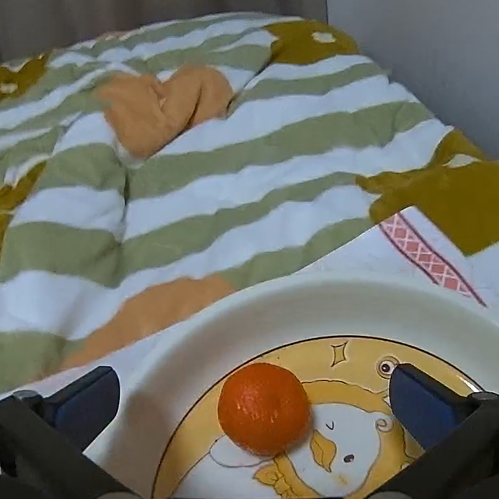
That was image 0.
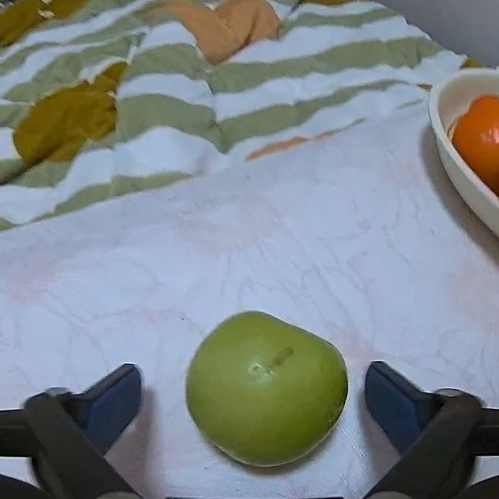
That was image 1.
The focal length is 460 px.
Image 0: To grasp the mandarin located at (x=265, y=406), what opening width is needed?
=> around 3.6 centimeters
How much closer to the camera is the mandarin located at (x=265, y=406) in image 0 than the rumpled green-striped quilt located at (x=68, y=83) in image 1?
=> 45.4 centimeters
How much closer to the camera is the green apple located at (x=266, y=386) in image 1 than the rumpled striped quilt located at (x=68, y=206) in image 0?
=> 37.8 centimeters
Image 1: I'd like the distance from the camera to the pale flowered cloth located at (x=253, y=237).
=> around 22.2 centimeters
